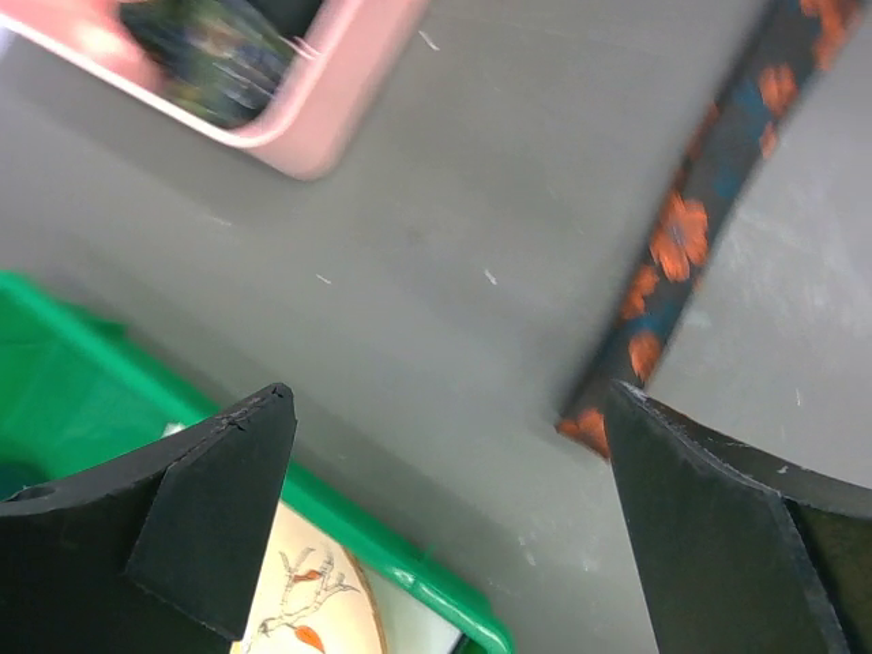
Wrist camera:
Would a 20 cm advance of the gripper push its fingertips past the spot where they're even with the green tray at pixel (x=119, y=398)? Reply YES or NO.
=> YES.
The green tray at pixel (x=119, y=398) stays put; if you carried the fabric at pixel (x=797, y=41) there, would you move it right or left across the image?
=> left
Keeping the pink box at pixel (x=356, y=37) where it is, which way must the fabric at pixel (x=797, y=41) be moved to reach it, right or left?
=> left
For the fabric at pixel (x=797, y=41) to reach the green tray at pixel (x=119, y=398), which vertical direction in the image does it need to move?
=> down
